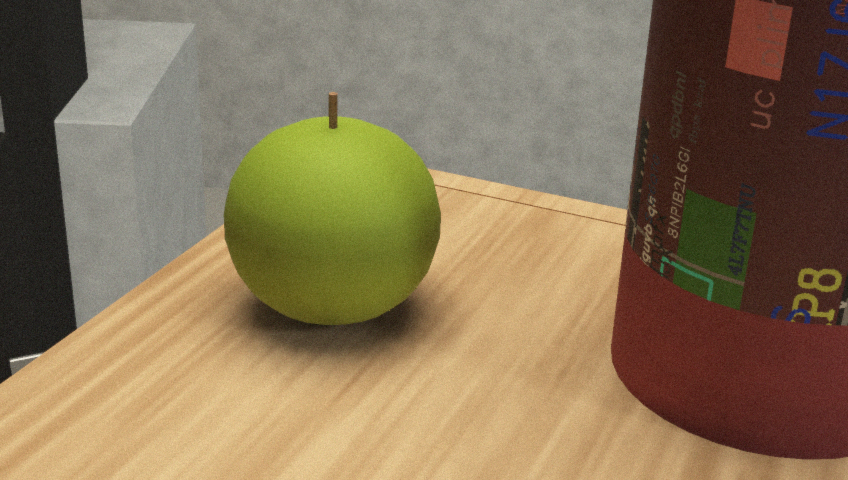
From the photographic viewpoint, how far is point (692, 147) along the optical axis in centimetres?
29.1

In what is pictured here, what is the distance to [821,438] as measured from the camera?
12.08 inches

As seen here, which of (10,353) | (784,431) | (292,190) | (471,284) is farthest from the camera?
(10,353)

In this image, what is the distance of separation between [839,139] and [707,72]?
0.110ft

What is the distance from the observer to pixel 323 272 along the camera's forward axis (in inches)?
12.97

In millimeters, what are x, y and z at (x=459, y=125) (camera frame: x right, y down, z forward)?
(96, -309, 3256)

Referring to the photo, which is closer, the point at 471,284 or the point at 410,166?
the point at 410,166

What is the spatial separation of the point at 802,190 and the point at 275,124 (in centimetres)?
308.7

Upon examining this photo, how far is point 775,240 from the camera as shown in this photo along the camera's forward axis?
0.935 ft

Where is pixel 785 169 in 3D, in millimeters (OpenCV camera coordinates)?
(83, -16, 277)

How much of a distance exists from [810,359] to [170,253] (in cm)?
195.2

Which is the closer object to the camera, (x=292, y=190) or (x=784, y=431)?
(x=784, y=431)

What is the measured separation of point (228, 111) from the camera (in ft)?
10.85

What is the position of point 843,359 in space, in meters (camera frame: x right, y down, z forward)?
(0.103, 0.029, 0.296)

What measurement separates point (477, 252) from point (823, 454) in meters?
0.14

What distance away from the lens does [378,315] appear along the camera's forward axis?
354 mm

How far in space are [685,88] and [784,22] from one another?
3.2cm

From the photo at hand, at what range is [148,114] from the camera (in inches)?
77.01

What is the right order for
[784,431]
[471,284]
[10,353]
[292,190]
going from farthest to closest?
[10,353]
[471,284]
[292,190]
[784,431]

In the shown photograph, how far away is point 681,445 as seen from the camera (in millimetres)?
313

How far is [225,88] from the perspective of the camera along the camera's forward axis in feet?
10.75

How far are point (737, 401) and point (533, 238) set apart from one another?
0.413ft

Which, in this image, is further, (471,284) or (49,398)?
(471,284)
